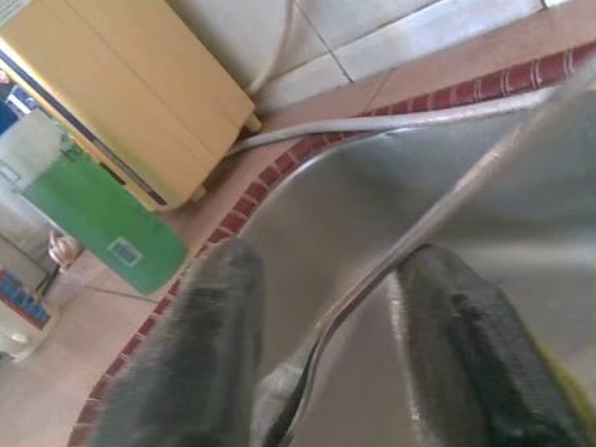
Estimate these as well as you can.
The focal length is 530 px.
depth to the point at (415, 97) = 15.1 inches
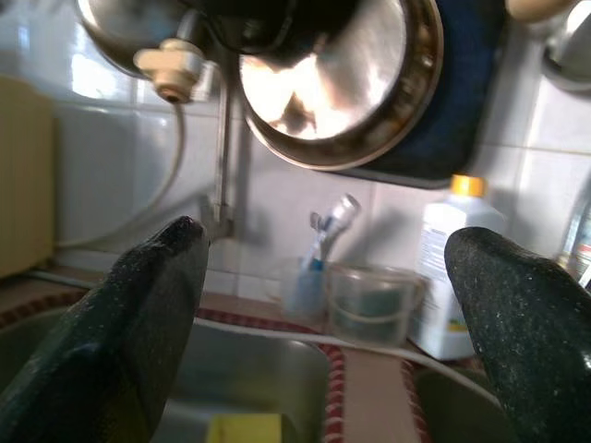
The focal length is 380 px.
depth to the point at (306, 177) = 21.2 inches
